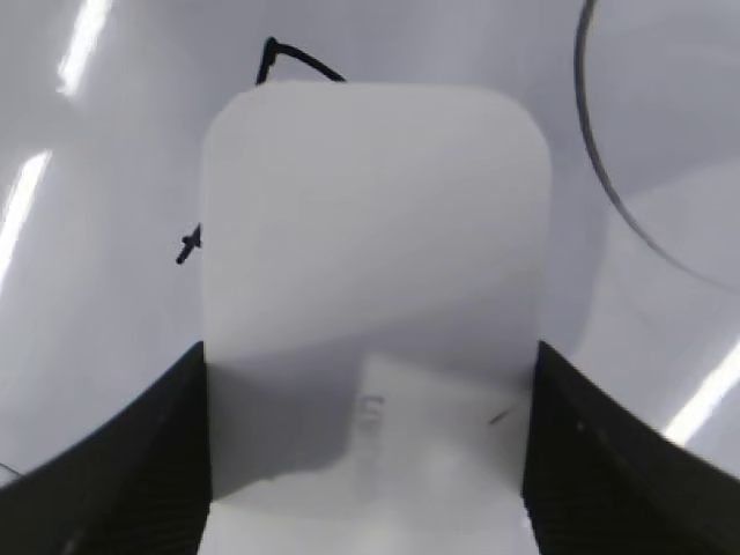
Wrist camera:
**Could you tell me how far apart the eraser at x=370, y=266 and point x=325, y=458 really are, in cm?**
3.8

**Say the depth of the eraser at x=370, y=266. Answer in cm.**
10.3

**Give the depth of point x=594, y=371 relative to the camera. Answer in cm.**
19.4

**In terms of distance from the camera, by what margin does point x=6, y=31 exceed point x=217, y=294, in cm?**
7.7

**From where this photo was taken, how far away is point x=257, y=22, in cm?**
17.7

**In this image, is point x=512, y=156 over 20 cm away from the camera? Return a boolean.**
False

**How far back from the lens is point x=325, y=458, in cm?**
10.9

**how far between point x=217, y=294 and point x=257, y=22
Answer in cm.**
10.8

